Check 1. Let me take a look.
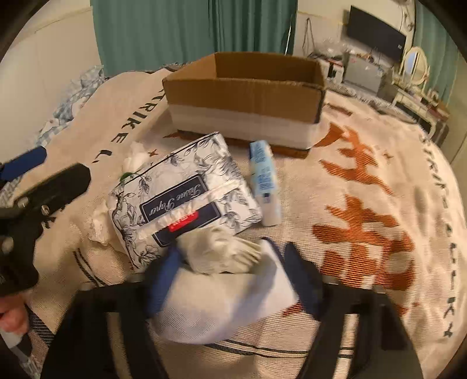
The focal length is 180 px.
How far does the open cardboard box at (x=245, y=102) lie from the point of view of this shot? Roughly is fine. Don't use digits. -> Nineteen centimetres
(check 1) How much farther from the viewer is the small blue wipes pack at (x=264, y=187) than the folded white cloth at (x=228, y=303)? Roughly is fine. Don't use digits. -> Four centimetres
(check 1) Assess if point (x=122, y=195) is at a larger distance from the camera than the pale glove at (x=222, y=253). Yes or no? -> Yes
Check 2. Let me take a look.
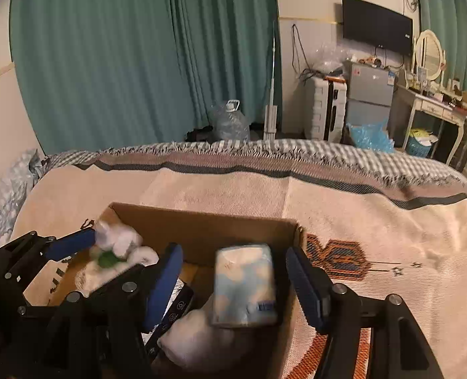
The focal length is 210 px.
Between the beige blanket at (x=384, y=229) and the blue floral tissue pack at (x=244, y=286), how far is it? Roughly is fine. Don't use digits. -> Twenty-three centimetres
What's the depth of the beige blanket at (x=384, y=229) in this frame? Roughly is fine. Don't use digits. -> Twenty-four centimetres
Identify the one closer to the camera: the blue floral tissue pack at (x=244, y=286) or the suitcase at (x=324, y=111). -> The blue floral tissue pack
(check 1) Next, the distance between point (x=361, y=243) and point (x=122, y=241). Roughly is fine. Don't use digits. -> Twenty-two centimetres
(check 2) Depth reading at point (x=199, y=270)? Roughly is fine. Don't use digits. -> Twenty-three centimetres
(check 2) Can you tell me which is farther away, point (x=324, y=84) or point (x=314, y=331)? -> Point (x=324, y=84)
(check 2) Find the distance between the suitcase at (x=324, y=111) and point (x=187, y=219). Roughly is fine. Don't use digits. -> One hundred fifty centimetres
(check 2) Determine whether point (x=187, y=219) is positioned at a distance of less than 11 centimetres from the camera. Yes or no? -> No
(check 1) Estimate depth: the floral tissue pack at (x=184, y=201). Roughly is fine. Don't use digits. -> Twelve centimetres
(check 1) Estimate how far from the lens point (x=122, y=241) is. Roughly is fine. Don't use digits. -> Twelve centimetres
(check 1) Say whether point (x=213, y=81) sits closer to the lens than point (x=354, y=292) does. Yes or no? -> No
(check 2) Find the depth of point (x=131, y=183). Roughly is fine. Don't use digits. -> Thirty-eight centimetres
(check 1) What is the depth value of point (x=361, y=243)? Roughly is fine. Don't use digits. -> Fourteen centimetres
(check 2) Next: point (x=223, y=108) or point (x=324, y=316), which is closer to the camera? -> Point (x=324, y=316)
